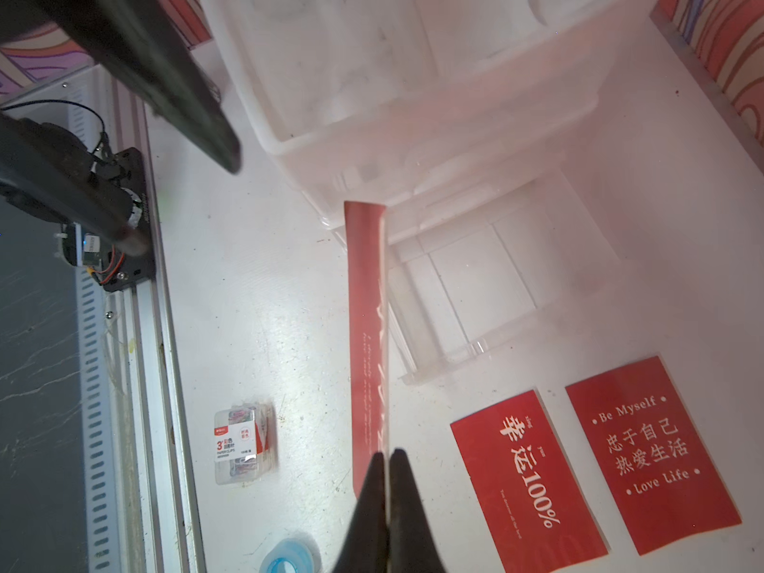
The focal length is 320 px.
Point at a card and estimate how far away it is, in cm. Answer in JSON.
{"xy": [673, 500], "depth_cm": 29.9}
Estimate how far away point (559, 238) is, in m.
0.367
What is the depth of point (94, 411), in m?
0.400
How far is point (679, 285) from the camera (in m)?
0.339
